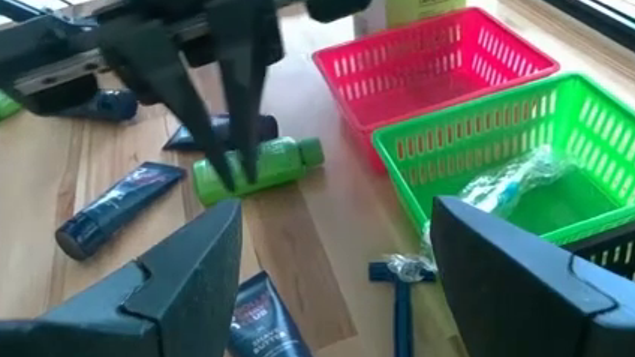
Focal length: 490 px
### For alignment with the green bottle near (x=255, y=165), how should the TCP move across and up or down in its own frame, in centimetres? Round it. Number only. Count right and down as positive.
[-3, 3]

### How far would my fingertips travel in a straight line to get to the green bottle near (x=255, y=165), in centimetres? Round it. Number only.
9

